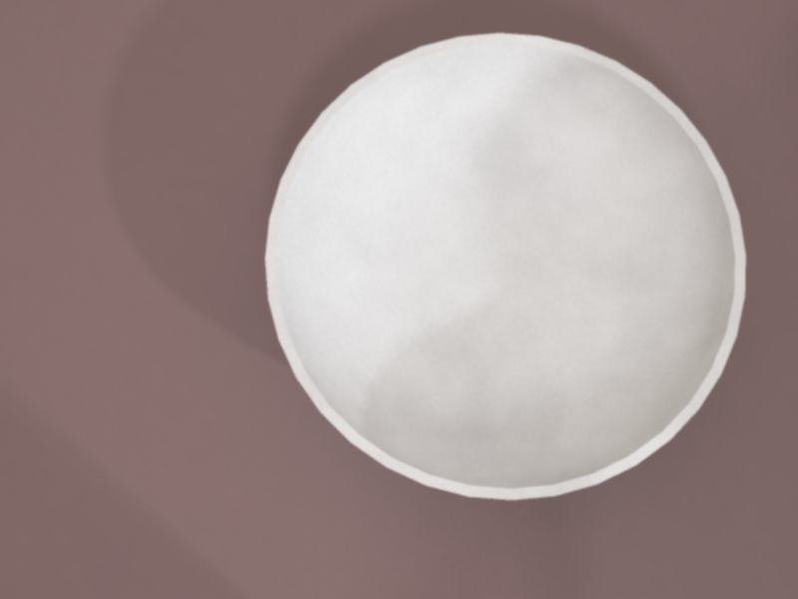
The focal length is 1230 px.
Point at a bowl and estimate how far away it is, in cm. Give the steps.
Position in the image: (506, 267)
Edge pixels: (267, 288), (743, 244)
Size in the image = sqrt((743 - 267)**2 + (288 - 244)**2) = 478 px
Actual size ~ 13.7 cm
Depth = focal length * actual size / size in the image = 1230 * 13.7 / 478 = 35.3 cm
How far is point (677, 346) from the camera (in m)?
0.365
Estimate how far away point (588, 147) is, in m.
0.385
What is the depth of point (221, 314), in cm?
38.5
